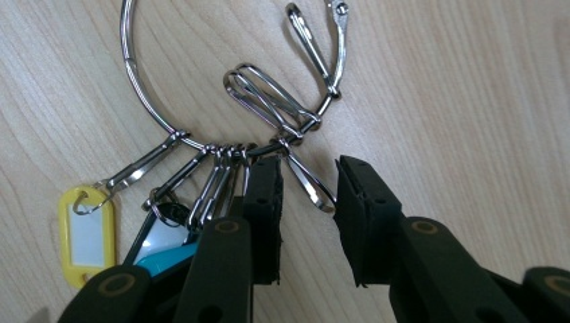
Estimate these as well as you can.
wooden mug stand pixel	Wooden mug stand not visible.
sensor-to-spot at <272, 189> distance (centimeters)	7.9
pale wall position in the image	Not in the image.
front-most of the spot at <429, 225>, the spot at <227, 129>	spot at <429, 225>
yellow tag (x, y)	<84, 236>
